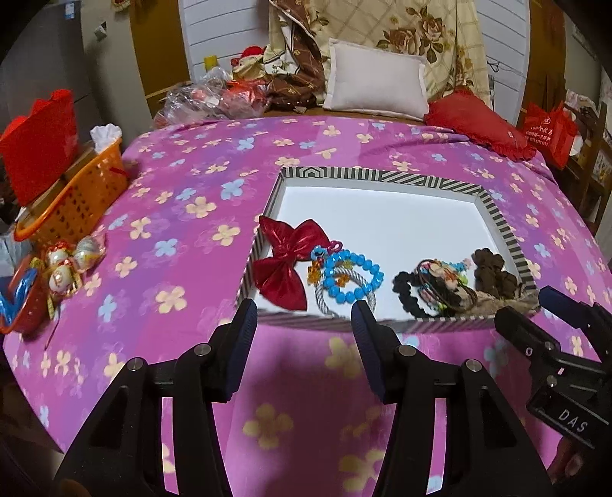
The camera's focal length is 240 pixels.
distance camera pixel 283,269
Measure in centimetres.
23.2

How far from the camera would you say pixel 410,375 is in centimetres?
6.3

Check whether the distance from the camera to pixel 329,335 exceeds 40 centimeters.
No

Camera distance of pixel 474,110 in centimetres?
53.7

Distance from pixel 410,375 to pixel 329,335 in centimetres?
14.8

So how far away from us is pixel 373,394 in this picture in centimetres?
16.5

